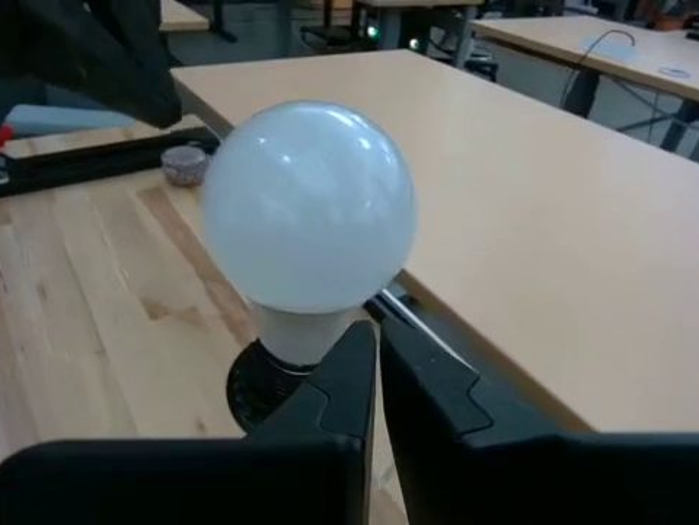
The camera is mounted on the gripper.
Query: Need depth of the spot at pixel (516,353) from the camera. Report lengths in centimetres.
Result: approx. 46.6 cm
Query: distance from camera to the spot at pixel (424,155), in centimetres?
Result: approx. 81.1 cm
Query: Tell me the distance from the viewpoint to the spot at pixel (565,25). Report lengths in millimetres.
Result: approx. 1634 mm
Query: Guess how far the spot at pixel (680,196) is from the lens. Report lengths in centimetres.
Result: approx. 78.2 cm
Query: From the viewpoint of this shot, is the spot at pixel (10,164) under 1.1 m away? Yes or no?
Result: yes
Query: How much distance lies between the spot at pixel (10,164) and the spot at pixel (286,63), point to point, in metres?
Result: approx. 0.725 m
